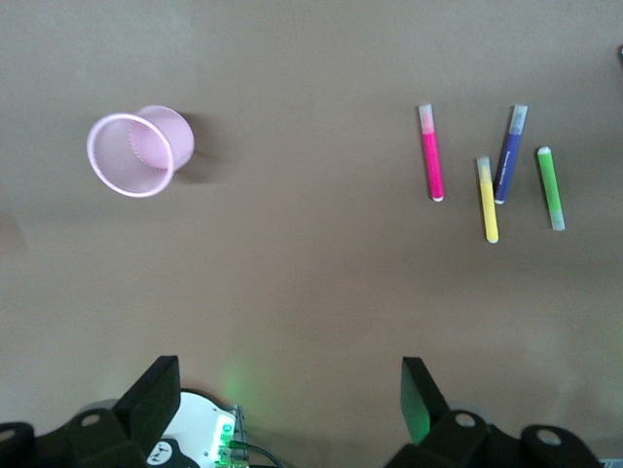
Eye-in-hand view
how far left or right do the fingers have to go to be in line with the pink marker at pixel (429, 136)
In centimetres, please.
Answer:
right 15.9
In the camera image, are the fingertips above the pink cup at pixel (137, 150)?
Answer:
no
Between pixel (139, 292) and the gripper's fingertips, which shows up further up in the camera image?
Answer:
pixel (139, 292)
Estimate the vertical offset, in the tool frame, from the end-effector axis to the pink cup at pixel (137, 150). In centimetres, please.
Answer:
up 14.7
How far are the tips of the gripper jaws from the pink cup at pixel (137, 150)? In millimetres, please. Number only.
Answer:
429
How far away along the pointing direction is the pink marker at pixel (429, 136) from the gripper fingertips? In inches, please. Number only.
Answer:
13.3
